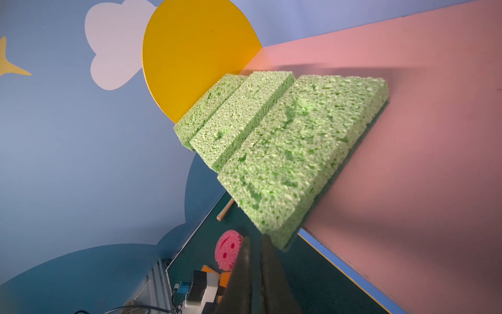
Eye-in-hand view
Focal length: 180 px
[request] Judging by the image, which way, down or up, should the light green sponge at column 274, row 175 go to reach the pink sponge at column 229, row 243?
[reply] down
[request] Which way, closer to the camera or farther from it, must the pink sponge at column 229, row 243 be carried to arrive at the light green sponge at column 274, row 175?
[reply] closer
